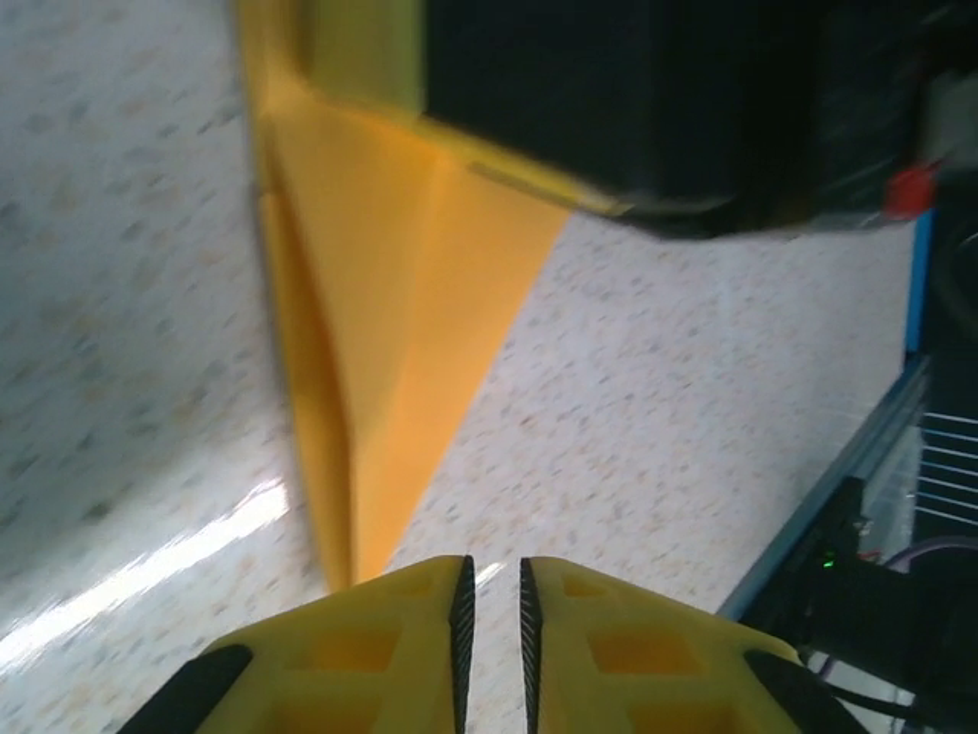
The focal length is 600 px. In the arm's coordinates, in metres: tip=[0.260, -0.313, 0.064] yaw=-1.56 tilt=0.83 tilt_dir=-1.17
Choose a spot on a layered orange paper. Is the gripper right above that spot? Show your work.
Layered orange paper: pixel (405, 259)
Going straight down, the gripper lands at: (326, 491)
Gap right in the picture ≈ 0.023 m
Gap up in the picture ≈ 0.050 m
Picture right, in the arm's axes = (cos(yaw), sin(yaw)) = (cos(-1.56), sin(-1.56)) = (0.011, -1.000)
Picture up, in the arm's axes = (-sin(yaw), cos(yaw)) = (1.000, 0.011)
Move = gap right * picture right + gap up * picture up = 0.023 * (0.011, -1.000) + 0.050 * (1.000, 0.011) = (0.050, -0.022) m
Target = tip + move = (0.260, -0.313) + (0.050, -0.022) = (0.310, -0.335) m
Length of the move = sqrt(0.050^2 + (-0.022)^2) = 0.055 m
Lined up (within 0.02 m)? 0.055 >= 0.02, so no
